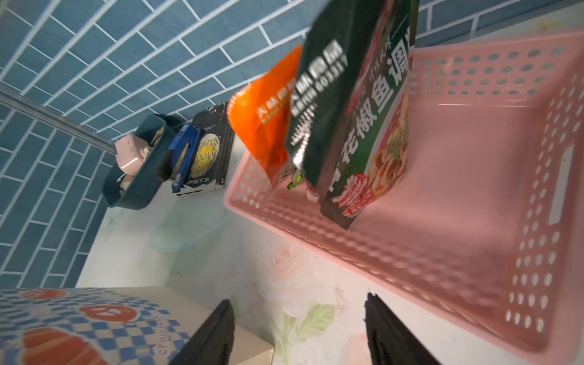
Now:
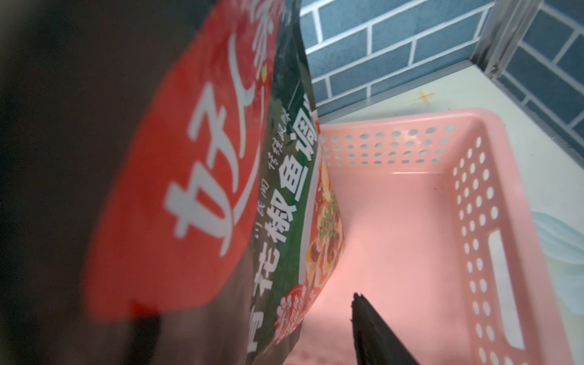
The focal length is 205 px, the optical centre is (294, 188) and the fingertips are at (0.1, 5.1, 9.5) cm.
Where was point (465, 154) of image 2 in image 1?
[569, 80]
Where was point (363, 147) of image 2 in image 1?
[454, 73]
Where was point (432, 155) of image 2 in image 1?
[529, 85]
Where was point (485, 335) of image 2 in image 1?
[530, 230]
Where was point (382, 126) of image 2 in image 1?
[480, 49]
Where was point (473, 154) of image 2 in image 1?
[576, 78]
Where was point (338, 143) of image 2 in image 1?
[429, 68]
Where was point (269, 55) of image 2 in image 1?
out of view
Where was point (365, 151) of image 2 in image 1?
[455, 78]
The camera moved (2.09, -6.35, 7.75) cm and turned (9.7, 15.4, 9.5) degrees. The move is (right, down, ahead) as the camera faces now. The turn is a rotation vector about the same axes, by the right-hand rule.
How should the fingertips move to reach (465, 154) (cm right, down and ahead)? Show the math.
Same point in image 1: (569, 80)
Lens distortion: small, but non-square pixels can throw off triangulation
Depth by eye ≈ 19.3 cm
Right of the camera = (x - centre x) * depth / focal length = (465 - 294) * 19.3 / 205 = 16.1 cm
Down from the camera = (y - centre y) * depth / focal length = (154 - 188) * 19.3 / 205 = -3.2 cm
Offset = (right, down, depth) - fingertips = (16.1, -3.2, 19.3) - (0.1, 5.1, 9.5) = (16.0, -8.3, 9.8) cm
Would the fingertips close on that exact spot? no
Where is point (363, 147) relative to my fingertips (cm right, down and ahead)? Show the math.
Same point in image 1: (454, 73)
Lens distortion: small, but non-square pixels can throw off triangulation
Depth by eye ≈ 22.6 cm
Right of the camera ≈ 7.6 cm
Down from the camera ≈ -4.2 cm
Offset = (right, down, depth) - fingertips = (7.6, -4.2, 22.6) - (0.1, 5.1, 9.5) = (7.5, -9.3, 13.1) cm
Would the fingertips close on that exact spot? no
